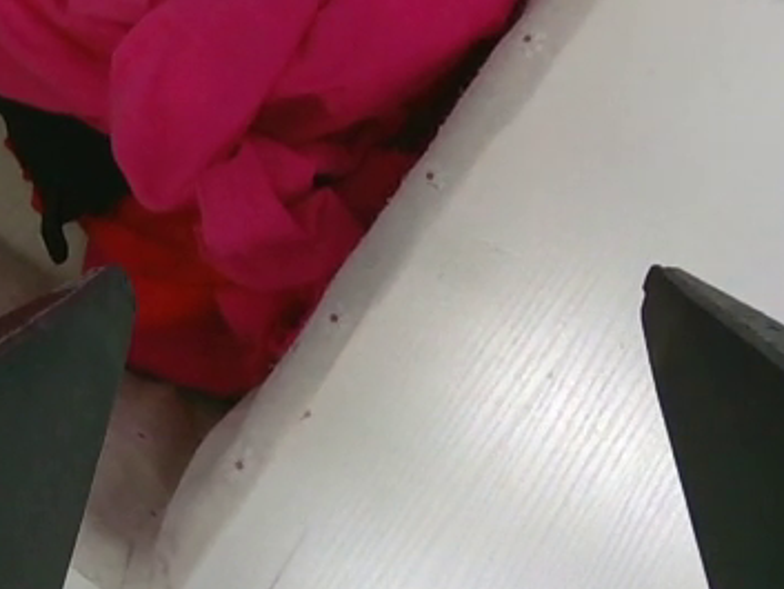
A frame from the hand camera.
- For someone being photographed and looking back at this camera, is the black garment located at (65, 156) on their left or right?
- right
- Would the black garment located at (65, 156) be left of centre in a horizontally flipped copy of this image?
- no
